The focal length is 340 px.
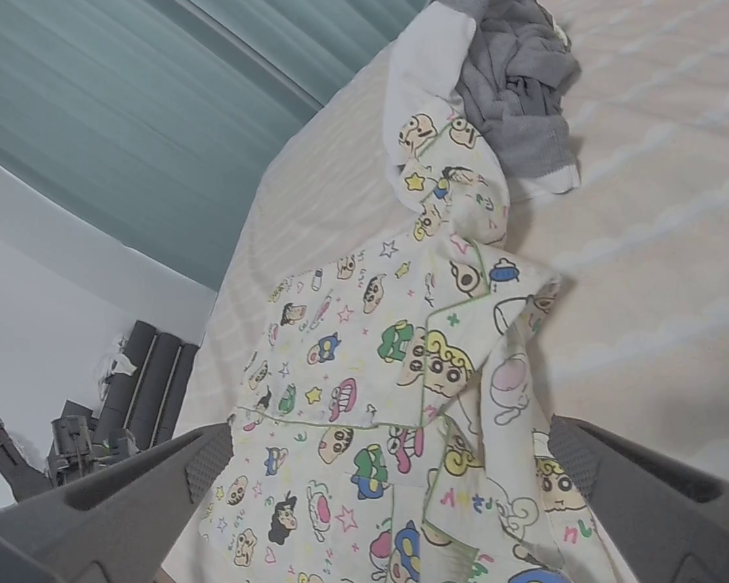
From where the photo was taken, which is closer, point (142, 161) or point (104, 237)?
point (142, 161)

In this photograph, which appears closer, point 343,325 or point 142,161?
point 343,325

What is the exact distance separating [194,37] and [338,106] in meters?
0.79

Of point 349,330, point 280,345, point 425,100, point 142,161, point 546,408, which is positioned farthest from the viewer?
point 142,161

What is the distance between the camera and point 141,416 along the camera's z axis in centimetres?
179.0

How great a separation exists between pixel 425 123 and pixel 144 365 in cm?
229.4

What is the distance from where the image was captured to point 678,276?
0.547 ft

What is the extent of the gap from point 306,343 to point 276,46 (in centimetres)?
133.0

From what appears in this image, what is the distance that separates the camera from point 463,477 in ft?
0.66

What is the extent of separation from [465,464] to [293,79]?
5.091 feet

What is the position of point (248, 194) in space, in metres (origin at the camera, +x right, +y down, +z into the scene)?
(-0.659, -0.536, 1.820)

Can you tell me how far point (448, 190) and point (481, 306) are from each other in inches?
6.85

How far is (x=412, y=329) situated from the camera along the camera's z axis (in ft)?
1.10

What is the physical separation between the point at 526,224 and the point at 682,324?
0.515 feet

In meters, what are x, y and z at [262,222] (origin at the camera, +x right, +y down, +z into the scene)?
(-0.318, -0.211, 1.020)

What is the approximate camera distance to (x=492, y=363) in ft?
0.67

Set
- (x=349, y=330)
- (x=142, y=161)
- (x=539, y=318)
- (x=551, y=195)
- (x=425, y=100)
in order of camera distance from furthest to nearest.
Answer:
1. (x=142, y=161)
2. (x=349, y=330)
3. (x=425, y=100)
4. (x=551, y=195)
5. (x=539, y=318)

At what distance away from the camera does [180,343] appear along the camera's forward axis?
2.17 metres

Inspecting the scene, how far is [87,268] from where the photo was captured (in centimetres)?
186.5

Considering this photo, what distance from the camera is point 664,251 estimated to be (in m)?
0.18

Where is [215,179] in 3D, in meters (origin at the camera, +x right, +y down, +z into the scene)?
(-0.827, -0.602, 1.729)

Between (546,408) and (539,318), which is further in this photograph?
(539,318)

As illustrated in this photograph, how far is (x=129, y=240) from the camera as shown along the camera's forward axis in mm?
2087
